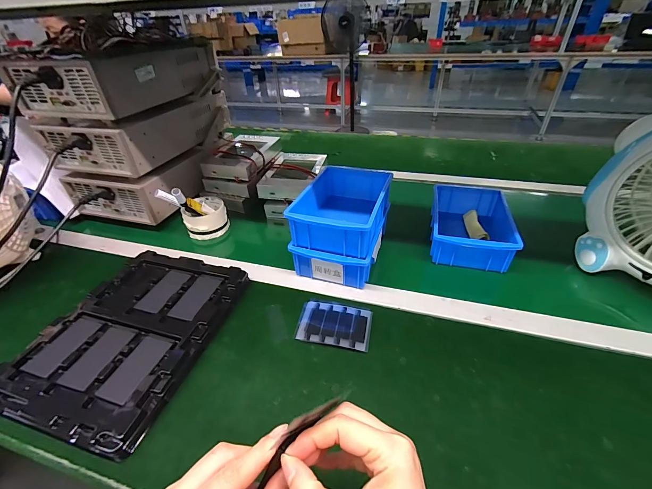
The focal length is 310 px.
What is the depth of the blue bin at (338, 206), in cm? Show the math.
Edge pixels: (283, 213), (387, 212)
True size ~ 18.1 cm
Apparent size = sqrt((387 - 283)**2 + (213 - 212)**2) = 104 px
Depth = focal length * true size / apparent size = 310 * 18.1 / 104 = 54.0 cm
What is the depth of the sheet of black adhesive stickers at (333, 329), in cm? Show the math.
Edge pixels: (299, 318), (370, 331)
True size ~ 10.3 cm
Apparent size = sqrt((370 - 299)**2 + (331 - 318)**2) = 72 px
Depth = focal length * true size / apparent size = 310 * 10.3 / 72 = 44.3 cm
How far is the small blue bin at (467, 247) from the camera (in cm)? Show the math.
Edge pixels: (430, 238), (522, 238)
True size ~ 17.5 cm
Apparent size = 522 - 430 = 92 px
Depth = focal length * true size / apparent size = 310 * 17.5 / 92 = 59.0 cm
